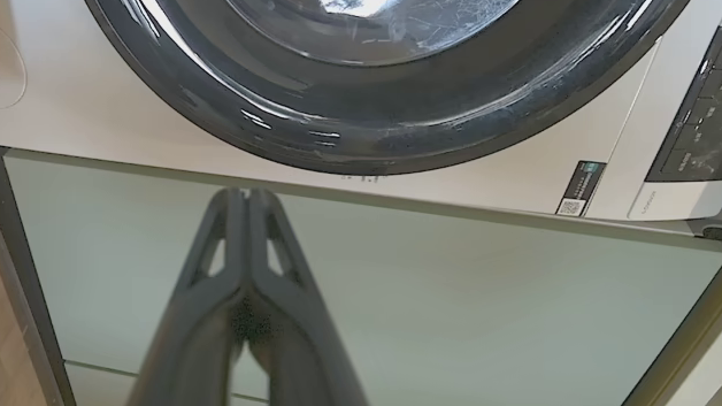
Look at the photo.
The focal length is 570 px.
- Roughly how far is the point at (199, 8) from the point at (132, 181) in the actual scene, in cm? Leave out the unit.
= 24.2
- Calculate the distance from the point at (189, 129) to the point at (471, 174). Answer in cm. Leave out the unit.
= 27.9
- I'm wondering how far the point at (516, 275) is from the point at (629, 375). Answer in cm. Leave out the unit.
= 21.1
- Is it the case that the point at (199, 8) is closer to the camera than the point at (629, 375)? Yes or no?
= Yes
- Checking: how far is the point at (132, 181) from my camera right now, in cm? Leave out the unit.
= 60.1
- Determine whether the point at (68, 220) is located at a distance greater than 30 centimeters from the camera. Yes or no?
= Yes
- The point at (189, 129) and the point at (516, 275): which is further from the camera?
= point at (516, 275)
